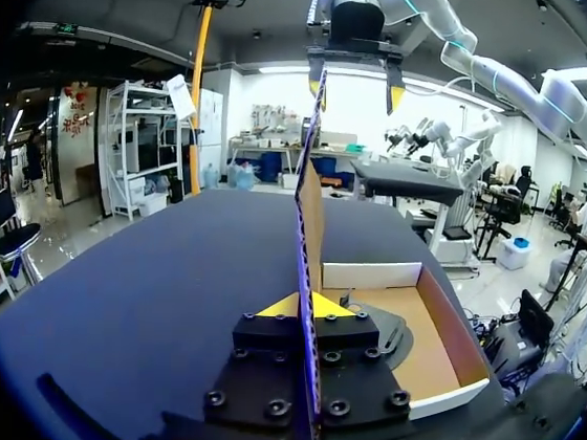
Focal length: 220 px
Operator: How far away does the tray near (431, 334) sit from the point where this was shot? Tell me briefly.
Robot: The z-distance from the camera to the tray near (431, 334) is 185 millimeters.
Operator: What distance separates point (221, 206) from the camera? Tell me briefly.
Robot: Along the camera's viewing axis, point (221, 206) is 601 millimeters out.
Operator: depth of point (319, 56)
Tell me briefly.
Robot: Point (319, 56) sits 237 millimeters from the camera.
Operator: Can you tell me whether point (364, 118) or point (316, 85) is closer to the camera? Tell me briefly.
Robot: Weighing point (364, 118) against point (316, 85) for camera distance, the nearer is point (316, 85).
Operator: What's the straight distance from point (319, 56) over to the tray near (431, 334)? Tell me briefly.
Robot: Straight-line distance, point (319, 56) to the tray near (431, 334): 373 millimeters.
Operator: Looking at this photo, what's the depth of point (427, 286)? Tell me briefly.
Robot: Point (427, 286) is at a depth of 237 millimeters.
Operator: Which object has the greater depth, point (459, 347) or point (364, 326)? Tell me briefly.
Robot: Of point (459, 347) and point (364, 326), the camera is farther from point (459, 347).
Operator: I'd like to know the distance between point (221, 206) and point (427, 286). Tell me briefly.
Robot: Point (221, 206) and point (427, 286) sit about 534 millimeters from each other.
